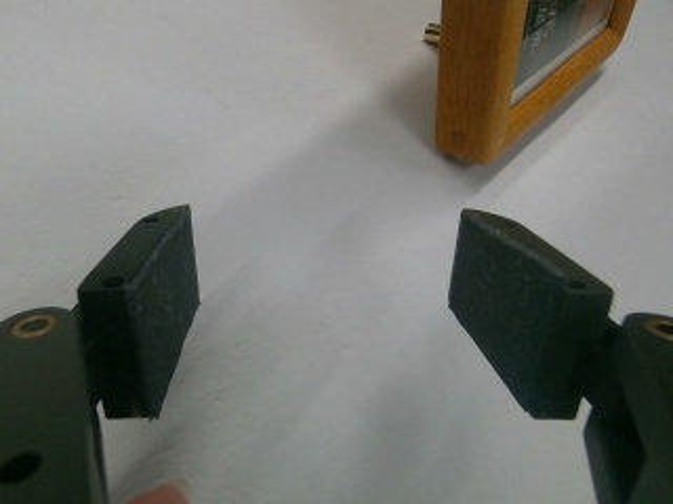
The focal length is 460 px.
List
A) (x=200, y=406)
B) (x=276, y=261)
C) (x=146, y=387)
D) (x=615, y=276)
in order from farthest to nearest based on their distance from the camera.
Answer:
1. (x=615, y=276)
2. (x=276, y=261)
3. (x=200, y=406)
4. (x=146, y=387)

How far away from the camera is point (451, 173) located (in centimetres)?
16.9

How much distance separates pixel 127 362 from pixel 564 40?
18.7cm

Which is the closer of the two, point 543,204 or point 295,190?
point 295,190

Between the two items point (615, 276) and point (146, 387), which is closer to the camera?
point (146, 387)

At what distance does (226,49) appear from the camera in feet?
0.567

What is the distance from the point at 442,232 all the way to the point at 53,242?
0.382 ft

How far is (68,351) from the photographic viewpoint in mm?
58

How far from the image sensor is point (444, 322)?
13.5cm

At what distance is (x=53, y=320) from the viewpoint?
6.4 cm

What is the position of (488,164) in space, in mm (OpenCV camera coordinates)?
(56, -33, 176)

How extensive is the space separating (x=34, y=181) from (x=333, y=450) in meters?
0.110

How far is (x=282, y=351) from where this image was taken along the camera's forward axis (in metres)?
0.117

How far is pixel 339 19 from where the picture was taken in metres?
0.201

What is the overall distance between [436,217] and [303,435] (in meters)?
0.084

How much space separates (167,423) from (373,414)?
0.050 m

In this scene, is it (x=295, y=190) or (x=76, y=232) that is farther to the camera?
(x=295, y=190)

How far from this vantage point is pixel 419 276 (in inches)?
5.57

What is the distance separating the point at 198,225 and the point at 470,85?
0.311 feet

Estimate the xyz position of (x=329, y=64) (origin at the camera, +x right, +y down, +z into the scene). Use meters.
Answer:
(-0.003, -0.076, 0.184)

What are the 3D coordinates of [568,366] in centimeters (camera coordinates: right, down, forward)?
(3.7, 1.9, 7.7)

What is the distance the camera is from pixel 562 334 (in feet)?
0.248

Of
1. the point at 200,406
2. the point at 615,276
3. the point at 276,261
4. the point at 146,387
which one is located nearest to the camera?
the point at 146,387
